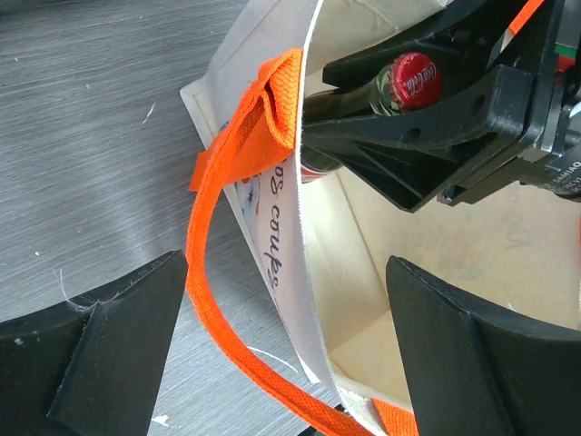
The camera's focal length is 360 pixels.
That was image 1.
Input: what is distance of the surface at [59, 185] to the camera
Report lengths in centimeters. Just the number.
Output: 30.9
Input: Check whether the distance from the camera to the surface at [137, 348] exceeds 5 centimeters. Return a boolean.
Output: True
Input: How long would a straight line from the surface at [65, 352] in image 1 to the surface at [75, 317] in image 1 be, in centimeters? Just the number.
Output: 1.1
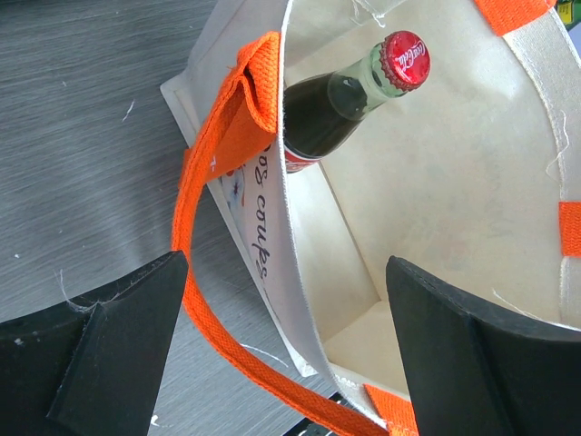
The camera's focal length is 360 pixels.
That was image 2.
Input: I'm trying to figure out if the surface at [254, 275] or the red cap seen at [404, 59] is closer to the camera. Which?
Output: red cap seen at [404, 59]
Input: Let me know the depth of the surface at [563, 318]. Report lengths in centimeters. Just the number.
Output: 24.4
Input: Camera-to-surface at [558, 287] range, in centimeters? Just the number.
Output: 24.8
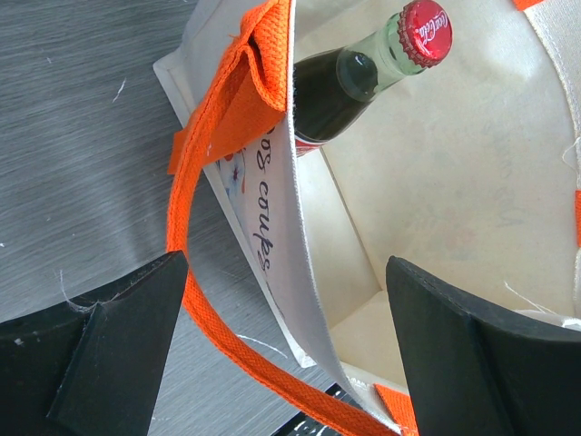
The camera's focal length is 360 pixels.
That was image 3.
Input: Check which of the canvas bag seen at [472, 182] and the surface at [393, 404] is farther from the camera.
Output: canvas bag seen at [472, 182]
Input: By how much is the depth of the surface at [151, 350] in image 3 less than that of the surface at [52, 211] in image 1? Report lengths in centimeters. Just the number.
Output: 19.3
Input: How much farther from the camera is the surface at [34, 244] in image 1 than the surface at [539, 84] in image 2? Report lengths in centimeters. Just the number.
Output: 5.5
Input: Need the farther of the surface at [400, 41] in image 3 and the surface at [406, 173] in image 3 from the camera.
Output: surface at [406, 173] in image 3
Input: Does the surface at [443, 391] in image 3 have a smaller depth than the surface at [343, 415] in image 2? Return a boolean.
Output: True
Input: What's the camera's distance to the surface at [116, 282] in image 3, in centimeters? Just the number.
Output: 10.6
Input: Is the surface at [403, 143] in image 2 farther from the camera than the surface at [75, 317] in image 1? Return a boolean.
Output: True
